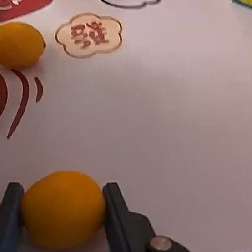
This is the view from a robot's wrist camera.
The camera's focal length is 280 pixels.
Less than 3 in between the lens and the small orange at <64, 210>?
Nope
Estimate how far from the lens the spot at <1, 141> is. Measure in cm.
Maybe 14.1 cm.
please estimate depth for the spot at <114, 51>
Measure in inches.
About 7.6 in from the camera.
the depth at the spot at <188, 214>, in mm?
About 134 mm from the camera.
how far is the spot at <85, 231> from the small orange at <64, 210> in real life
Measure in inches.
It's about 0.5 in.
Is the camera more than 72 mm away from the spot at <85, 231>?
Yep
